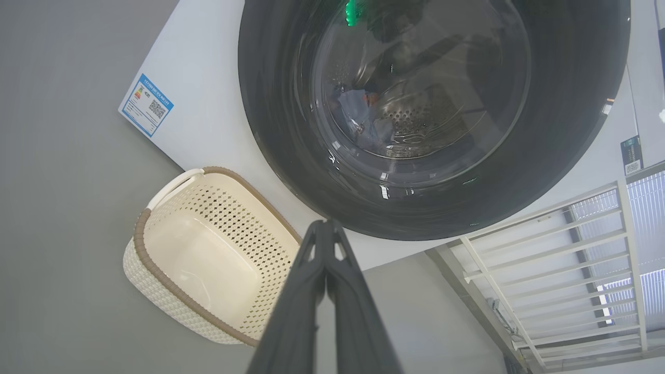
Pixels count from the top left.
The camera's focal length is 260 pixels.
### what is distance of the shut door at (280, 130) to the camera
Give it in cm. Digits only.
38

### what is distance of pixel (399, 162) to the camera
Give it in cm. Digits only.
44

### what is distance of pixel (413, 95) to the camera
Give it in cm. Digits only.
40

